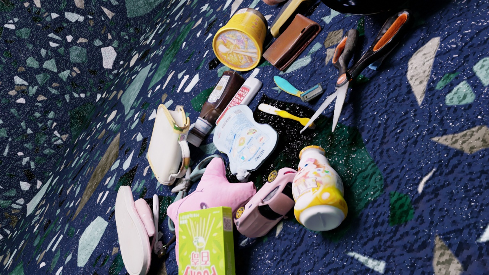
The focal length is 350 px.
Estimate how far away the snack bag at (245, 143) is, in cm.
66.3
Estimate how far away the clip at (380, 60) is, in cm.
52.0
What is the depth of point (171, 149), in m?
0.760
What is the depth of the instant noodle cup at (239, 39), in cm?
84.3
